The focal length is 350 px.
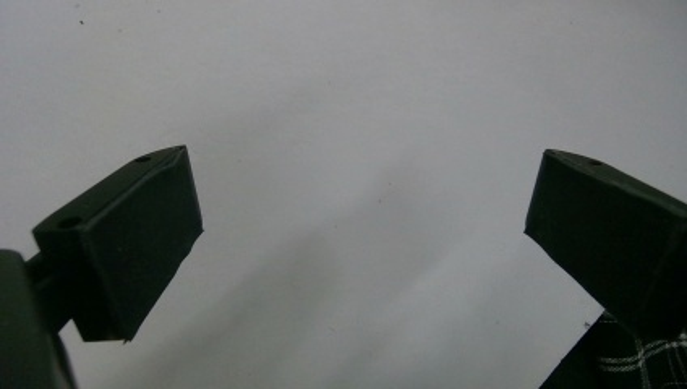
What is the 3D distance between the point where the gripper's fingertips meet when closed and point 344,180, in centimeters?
5.7

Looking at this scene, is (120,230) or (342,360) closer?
(120,230)

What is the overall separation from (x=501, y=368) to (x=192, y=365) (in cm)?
11.7

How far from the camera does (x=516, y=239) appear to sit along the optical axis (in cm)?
16.2

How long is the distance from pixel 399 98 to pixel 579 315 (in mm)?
132

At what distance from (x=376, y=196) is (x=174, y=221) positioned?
0.325 feet

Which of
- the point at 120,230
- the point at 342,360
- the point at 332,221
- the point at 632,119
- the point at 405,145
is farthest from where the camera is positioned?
the point at 632,119

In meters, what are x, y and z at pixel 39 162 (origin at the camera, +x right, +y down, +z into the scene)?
(-0.133, -0.014, 0.152)

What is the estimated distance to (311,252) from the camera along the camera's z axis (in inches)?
5.86

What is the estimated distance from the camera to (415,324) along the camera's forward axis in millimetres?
141

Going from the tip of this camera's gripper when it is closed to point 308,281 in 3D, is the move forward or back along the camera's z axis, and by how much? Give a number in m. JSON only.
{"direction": "forward", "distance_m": 0.036}

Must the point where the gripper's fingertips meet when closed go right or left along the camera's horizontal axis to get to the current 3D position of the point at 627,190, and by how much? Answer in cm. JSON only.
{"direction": "right", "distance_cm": 4.8}

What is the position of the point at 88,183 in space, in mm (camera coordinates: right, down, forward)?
(-110, -5, 150)

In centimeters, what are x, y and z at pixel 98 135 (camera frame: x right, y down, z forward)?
(-11.3, -2.7, 16.1)

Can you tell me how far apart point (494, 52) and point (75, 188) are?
0.23 meters

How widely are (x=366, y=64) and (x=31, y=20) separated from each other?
0.587 feet

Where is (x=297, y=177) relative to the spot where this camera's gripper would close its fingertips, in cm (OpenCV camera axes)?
(-2.6, -0.3, 5.5)

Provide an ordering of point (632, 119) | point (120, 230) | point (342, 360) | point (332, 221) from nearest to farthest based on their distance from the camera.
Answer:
point (120, 230) → point (342, 360) → point (332, 221) → point (632, 119)

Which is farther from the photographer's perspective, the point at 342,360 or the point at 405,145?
the point at 405,145

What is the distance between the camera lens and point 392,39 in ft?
0.68

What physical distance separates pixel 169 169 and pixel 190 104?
0.11m

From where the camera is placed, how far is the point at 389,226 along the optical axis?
0.16 metres

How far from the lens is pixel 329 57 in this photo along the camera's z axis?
19.6cm

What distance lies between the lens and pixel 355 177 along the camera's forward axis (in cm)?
16.6

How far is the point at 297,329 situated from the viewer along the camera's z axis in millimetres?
135

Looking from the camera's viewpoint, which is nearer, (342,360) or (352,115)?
(342,360)

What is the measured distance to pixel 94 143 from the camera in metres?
0.16
